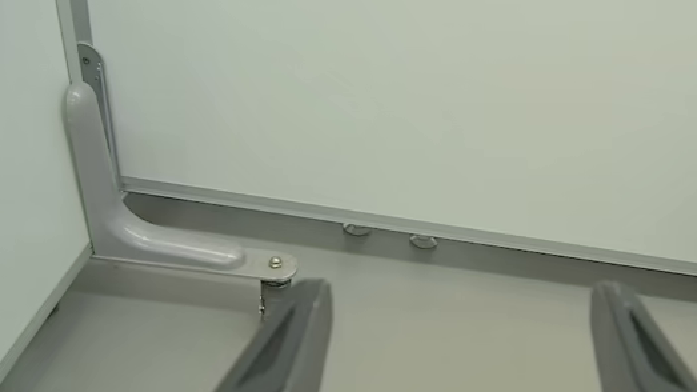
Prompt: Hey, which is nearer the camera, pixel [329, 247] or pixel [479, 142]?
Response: It looks like pixel [479, 142] is nearer.

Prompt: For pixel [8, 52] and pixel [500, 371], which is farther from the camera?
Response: The farther one is pixel [500, 371].

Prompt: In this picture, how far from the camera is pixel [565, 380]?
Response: It's about 716mm away.

